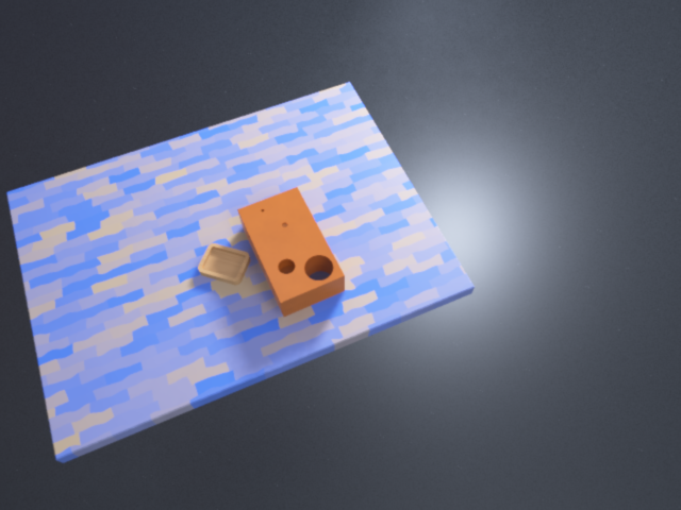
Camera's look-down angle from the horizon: 61 degrees
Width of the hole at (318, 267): 4.9 centimeters
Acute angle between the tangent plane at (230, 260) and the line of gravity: 90 degrees
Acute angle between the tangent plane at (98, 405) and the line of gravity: 90 degrees
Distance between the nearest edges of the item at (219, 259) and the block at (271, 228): 1.1 centimeters
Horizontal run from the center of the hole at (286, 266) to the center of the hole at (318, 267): 5.4 centimeters
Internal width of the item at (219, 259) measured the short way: 4.8 centimeters
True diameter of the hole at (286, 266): 2.9 centimeters
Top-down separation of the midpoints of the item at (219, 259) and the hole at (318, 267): 17.5 centimeters
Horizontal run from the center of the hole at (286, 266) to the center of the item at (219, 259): 12.1 centimeters
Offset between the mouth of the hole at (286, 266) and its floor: 2.5 centimeters
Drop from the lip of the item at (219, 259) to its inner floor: 0.8 centimeters
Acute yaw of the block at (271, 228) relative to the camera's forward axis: 24 degrees
